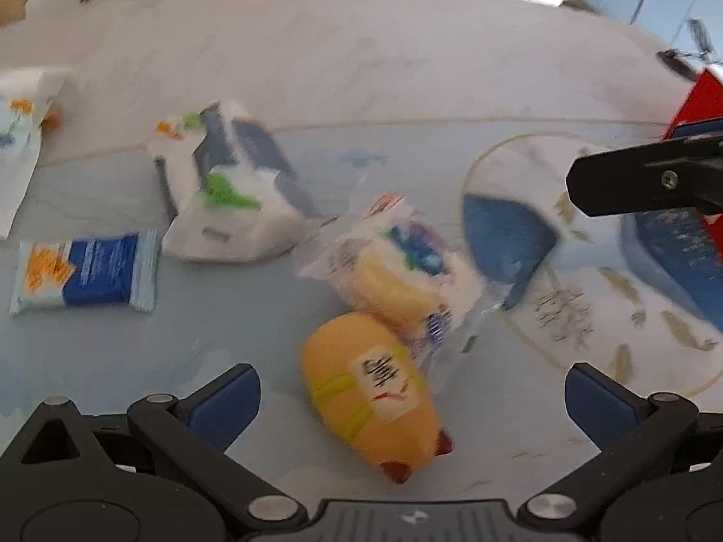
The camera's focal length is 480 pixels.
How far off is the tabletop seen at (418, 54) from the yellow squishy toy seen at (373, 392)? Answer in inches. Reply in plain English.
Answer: Around 14.4 inches.
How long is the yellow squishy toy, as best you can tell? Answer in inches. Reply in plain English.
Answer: Maybe 2.9 inches.
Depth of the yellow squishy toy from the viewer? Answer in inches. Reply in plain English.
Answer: About 7.3 inches.
